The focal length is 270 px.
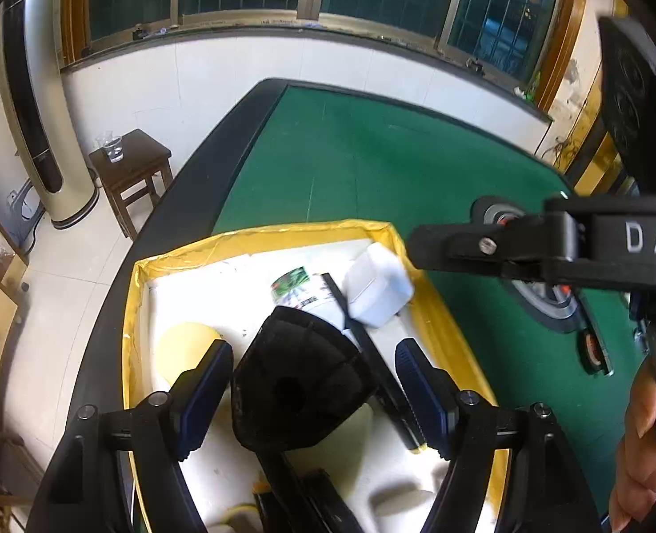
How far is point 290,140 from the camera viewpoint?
1.057 ft

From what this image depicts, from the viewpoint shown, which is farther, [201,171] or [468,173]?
[468,173]

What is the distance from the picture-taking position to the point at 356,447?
12.7cm

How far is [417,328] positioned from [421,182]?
0.210 metres

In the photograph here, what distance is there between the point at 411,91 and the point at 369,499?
129.8 cm

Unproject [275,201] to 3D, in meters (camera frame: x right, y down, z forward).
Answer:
(-0.048, -0.060, 0.245)

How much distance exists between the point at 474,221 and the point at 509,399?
0.663 feet

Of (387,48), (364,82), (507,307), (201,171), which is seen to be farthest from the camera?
(364,82)

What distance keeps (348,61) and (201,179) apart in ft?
3.329

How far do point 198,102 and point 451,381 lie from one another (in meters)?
1.371

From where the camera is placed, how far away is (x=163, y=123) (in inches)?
41.44

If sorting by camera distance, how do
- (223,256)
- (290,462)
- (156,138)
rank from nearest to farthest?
(290,462) → (223,256) → (156,138)

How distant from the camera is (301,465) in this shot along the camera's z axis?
115 millimetres

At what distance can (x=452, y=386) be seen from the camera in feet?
0.259

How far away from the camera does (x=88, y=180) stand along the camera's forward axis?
1.008m

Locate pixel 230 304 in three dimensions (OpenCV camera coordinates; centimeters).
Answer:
(-5.9, 2.3, 15.8)

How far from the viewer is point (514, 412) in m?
0.066

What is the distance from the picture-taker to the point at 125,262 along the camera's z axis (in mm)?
174

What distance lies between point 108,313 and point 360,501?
20.4cm

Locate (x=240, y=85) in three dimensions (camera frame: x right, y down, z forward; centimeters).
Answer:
(-37.0, -79.0, 95.9)

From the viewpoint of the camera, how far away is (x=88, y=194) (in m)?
1.027

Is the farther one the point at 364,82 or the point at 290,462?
the point at 364,82

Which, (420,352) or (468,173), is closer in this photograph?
(420,352)
